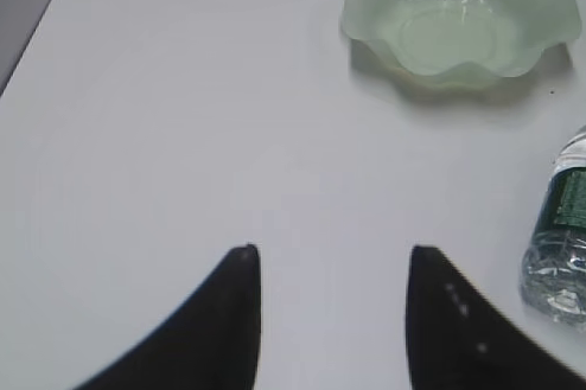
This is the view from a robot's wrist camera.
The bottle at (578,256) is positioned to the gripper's right.
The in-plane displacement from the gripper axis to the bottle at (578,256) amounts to 144 mm right and 111 mm down.
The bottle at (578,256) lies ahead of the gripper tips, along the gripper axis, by 191 mm.
